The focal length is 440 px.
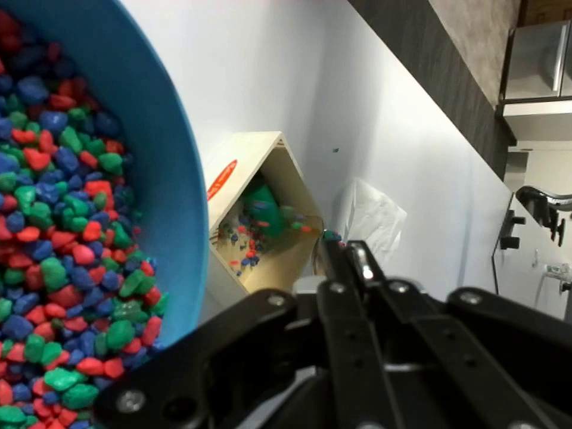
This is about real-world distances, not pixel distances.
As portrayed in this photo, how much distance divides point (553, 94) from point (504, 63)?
0.542 metres

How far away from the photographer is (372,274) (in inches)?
5.52

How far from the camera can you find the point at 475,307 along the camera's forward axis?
0.387ft

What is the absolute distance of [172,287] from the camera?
164 mm

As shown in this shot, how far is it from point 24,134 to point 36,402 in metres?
0.083

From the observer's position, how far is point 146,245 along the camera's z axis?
6.51 inches

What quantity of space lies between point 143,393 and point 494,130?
466.7 centimetres

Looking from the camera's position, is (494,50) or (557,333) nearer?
(557,333)

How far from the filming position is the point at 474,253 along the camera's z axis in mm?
1154

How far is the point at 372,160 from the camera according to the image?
67.2 centimetres

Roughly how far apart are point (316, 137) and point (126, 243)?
42.7cm

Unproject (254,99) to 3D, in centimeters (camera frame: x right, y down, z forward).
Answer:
(-3.3, -12.0, 45.3)

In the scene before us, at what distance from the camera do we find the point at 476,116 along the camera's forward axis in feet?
12.340

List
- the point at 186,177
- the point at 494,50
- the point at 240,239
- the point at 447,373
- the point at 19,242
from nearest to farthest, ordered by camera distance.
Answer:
the point at 447,373, the point at 19,242, the point at 186,177, the point at 240,239, the point at 494,50

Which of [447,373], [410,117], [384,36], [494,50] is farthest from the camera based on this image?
[494,50]

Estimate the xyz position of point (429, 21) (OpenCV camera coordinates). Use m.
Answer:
(0.903, -1.221, 2.818)

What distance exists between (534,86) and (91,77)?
4.984 metres

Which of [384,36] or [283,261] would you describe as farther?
[384,36]

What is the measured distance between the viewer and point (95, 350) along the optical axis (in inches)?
5.55

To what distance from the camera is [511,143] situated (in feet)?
15.609

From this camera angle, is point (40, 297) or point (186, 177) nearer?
point (40, 297)

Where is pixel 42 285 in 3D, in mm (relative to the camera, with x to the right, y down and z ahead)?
(-77, 22, 135)
